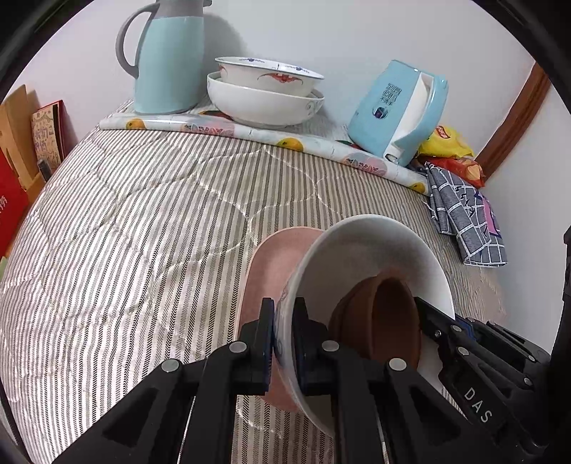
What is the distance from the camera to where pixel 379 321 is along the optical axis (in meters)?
0.12

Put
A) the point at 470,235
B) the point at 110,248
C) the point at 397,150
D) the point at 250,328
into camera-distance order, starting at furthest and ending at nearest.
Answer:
1. the point at 397,150
2. the point at 470,235
3. the point at 110,248
4. the point at 250,328

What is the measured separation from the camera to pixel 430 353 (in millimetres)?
110

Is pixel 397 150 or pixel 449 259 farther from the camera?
pixel 397 150

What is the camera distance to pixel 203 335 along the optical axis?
154mm

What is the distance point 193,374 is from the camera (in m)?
0.07

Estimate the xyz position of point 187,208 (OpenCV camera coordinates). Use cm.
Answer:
(-9.7, -4.0, 20.9)

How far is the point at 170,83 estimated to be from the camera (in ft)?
0.80

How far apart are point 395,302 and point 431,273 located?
0.112ft

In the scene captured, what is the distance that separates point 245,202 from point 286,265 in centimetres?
9.8

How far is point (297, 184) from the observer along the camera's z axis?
0.877ft

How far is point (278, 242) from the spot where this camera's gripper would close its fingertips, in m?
0.06

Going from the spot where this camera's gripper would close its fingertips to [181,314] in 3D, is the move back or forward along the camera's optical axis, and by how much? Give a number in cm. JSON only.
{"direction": "forward", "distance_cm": 2.6}

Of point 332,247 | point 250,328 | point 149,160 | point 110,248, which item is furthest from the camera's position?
point 149,160

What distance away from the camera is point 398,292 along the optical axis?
121 mm

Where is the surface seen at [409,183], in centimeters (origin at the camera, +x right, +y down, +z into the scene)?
(23.0, -11.4, 33.3)

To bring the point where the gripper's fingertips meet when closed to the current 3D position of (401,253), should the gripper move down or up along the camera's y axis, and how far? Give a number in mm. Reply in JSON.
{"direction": "up", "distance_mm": 31}

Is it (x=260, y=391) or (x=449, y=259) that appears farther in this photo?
(x=449, y=259)

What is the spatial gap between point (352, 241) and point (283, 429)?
0.15 metres

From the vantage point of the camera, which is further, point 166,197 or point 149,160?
point 149,160

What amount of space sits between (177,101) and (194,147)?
0.13m

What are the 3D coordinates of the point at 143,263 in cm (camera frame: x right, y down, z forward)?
(-12.3, 1.4, 16.8)

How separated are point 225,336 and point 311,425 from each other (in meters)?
0.10

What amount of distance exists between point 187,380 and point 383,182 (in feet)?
1.23

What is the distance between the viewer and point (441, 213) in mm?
306

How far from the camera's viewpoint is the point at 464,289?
26.3cm

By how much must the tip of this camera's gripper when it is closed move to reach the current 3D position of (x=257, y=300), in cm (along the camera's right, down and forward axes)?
(-1.6, 0.1, 1.6)
